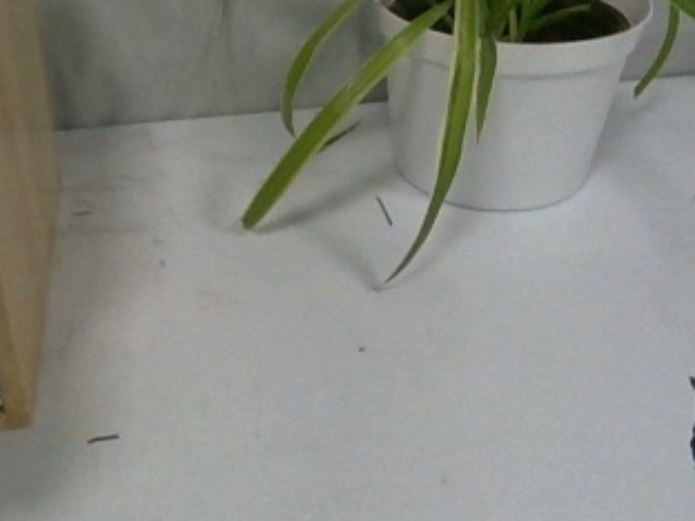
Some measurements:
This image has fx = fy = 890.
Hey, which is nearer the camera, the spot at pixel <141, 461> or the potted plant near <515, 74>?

spot at pixel <141, 461>

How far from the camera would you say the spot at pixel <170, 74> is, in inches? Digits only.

27.4

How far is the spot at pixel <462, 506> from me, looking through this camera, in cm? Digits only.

43.0

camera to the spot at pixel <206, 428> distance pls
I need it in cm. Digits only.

45.5

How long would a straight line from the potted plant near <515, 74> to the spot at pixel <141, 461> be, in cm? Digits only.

31.9

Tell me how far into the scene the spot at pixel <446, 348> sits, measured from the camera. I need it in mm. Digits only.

519

